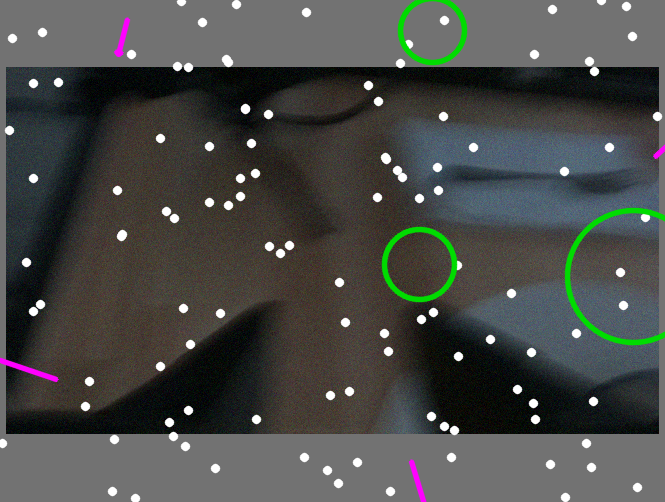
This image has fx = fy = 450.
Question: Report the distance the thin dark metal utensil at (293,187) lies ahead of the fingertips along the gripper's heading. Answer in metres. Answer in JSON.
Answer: {"estimate_m": 0.255}

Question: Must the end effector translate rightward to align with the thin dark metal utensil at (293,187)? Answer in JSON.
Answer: {"estimate": false}

